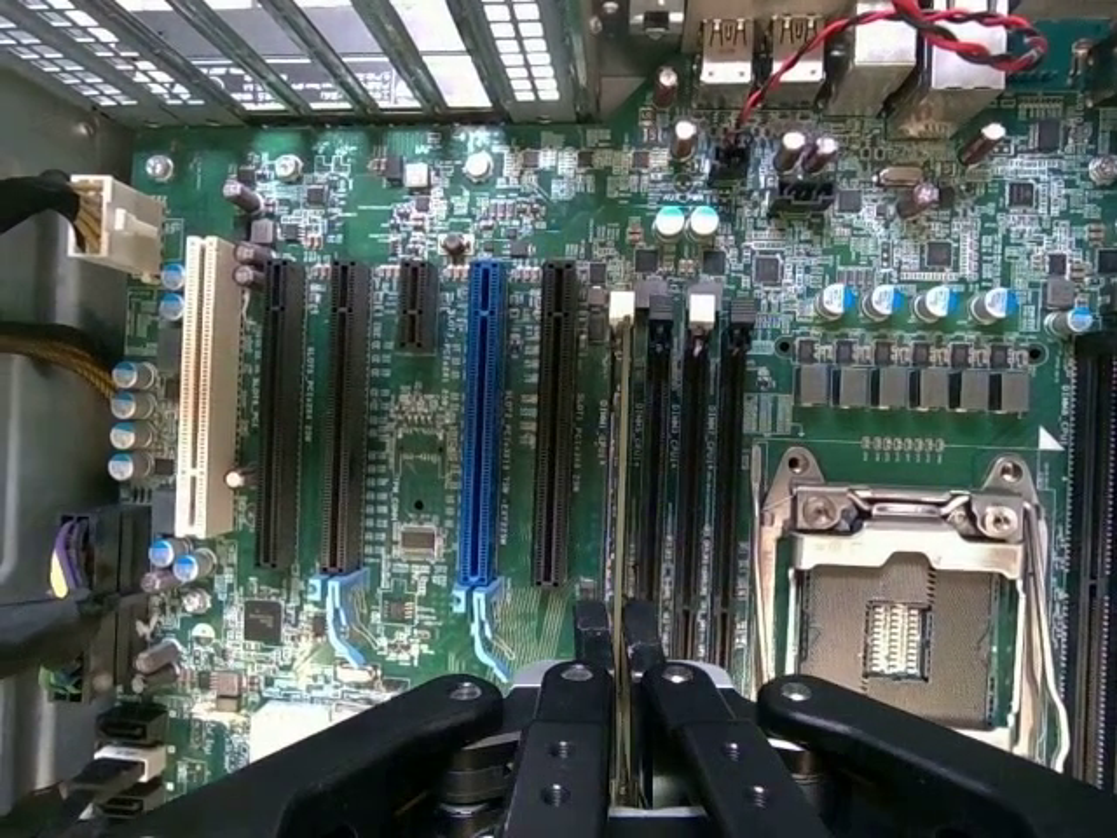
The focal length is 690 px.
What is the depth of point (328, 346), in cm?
20.1
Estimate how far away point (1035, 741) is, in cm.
17.9
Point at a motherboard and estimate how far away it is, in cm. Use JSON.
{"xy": [520, 374], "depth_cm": 19.8}
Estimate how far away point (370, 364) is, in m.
0.203
